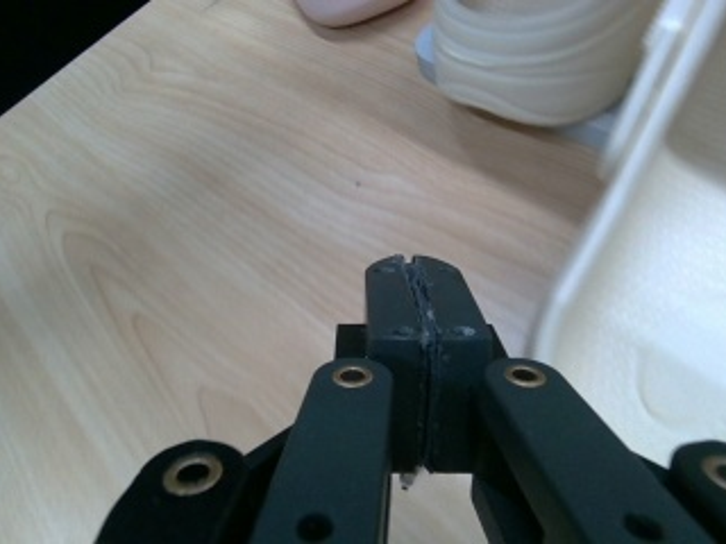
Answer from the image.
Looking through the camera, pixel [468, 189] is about 22.0 centimetres away.
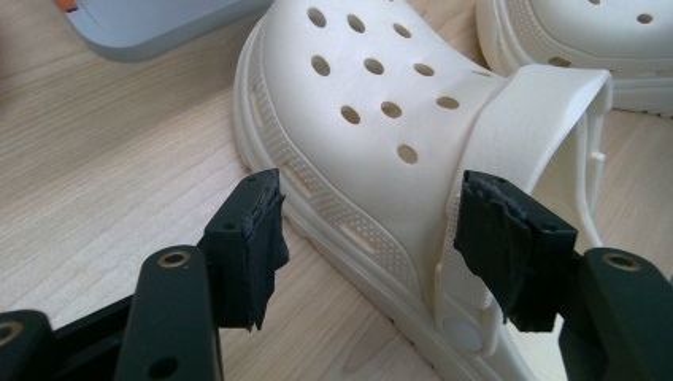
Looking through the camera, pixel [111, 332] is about 6.5 centimetres away.
